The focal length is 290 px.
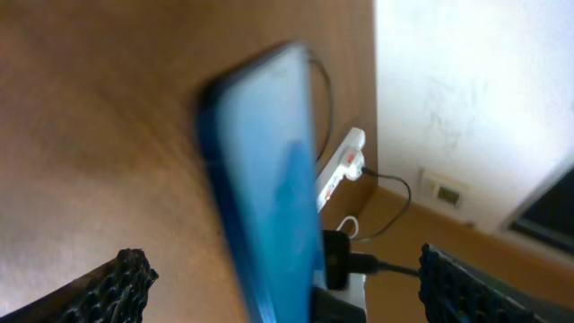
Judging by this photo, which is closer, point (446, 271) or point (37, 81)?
point (446, 271)

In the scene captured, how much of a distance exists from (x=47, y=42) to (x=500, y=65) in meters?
0.565

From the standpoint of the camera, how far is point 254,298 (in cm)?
7.7

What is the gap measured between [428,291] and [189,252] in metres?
0.338

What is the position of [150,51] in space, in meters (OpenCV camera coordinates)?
(-0.112, -0.090, 0.236)

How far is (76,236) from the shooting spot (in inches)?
9.76

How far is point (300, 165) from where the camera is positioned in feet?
0.351

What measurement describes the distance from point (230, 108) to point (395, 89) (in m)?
0.645

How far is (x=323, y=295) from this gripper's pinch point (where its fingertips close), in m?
0.051

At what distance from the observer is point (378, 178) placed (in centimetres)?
102.5

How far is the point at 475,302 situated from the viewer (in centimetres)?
6.9

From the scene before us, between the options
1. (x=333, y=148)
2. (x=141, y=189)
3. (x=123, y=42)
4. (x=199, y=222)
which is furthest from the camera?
(x=333, y=148)

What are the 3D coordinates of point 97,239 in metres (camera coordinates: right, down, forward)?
(-0.174, 0.071, 0.264)

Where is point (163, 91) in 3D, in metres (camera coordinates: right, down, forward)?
(-0.111, -0.063, 0.260)

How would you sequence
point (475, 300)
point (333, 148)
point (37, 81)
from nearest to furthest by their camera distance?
point (475, 300) < point (37, 81) < point (333, 148)

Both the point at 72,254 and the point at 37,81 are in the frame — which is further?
the point at 72,254

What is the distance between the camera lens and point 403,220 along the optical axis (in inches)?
38.44

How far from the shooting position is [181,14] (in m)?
0.245

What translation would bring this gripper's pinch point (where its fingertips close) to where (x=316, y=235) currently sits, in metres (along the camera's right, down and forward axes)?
(0.014, 0.001, 0.040)

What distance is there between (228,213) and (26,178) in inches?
8.82

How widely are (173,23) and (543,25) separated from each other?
45.9 centimetres

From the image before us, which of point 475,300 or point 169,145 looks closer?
point 475,300

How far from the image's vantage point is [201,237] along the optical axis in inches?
14.95

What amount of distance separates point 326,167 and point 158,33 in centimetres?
43.1

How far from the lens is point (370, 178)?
0.943 meters

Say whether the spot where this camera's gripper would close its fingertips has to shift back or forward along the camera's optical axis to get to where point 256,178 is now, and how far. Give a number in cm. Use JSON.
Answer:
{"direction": "back", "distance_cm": 2.9}

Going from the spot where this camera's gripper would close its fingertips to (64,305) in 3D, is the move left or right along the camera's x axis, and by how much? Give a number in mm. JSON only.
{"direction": "left", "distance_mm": 46}
